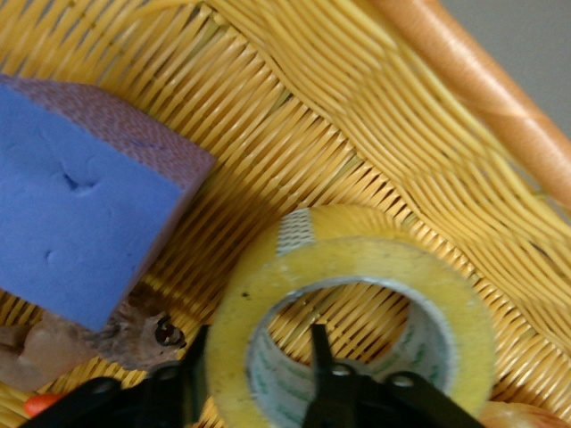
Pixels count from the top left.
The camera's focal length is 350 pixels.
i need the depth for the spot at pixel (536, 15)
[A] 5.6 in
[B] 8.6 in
A
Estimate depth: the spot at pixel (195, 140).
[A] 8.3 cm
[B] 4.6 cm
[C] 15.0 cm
C
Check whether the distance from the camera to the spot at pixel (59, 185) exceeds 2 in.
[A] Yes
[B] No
A
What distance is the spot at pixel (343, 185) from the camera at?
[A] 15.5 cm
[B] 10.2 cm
A
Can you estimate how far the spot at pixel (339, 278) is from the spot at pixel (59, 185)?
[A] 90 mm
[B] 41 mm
A
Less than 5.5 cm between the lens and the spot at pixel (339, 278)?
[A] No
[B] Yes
A
